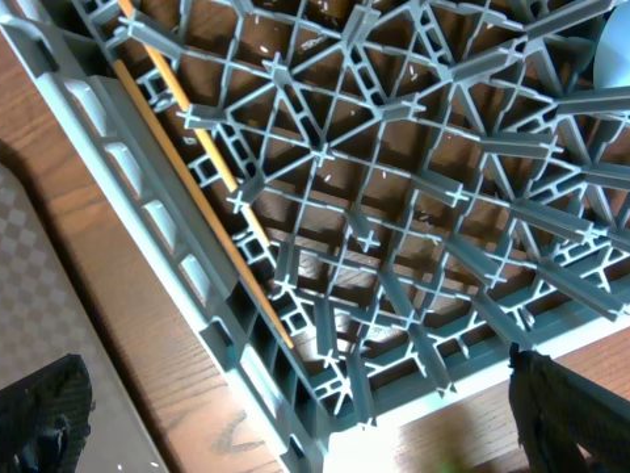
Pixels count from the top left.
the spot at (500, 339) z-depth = 345mm.
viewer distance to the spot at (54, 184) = 320mm.
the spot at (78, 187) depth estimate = 321mm.
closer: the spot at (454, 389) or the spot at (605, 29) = The spot at (605, 29).
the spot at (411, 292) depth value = 342mm.
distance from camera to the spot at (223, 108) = 297mm.
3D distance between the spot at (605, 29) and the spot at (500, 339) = 222mm.
